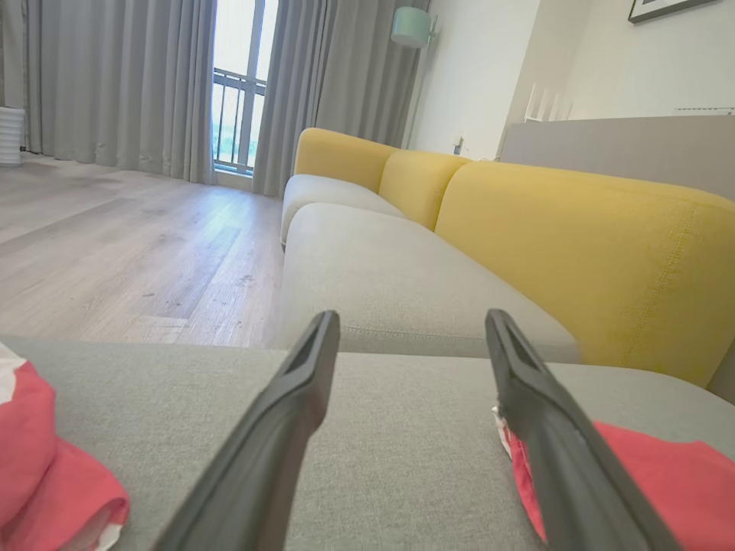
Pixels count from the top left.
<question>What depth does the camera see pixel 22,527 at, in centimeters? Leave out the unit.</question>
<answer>17.4</answer>
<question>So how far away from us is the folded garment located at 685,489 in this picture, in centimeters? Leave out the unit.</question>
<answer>22.9</answer>
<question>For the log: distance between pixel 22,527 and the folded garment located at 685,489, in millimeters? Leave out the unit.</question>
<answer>391</answer>
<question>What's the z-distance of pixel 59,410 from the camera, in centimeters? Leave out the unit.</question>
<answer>26.3</answer>
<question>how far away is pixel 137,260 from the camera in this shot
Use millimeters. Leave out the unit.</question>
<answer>1519</answer>
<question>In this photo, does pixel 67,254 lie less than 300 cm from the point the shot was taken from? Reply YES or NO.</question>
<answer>YES</answer>
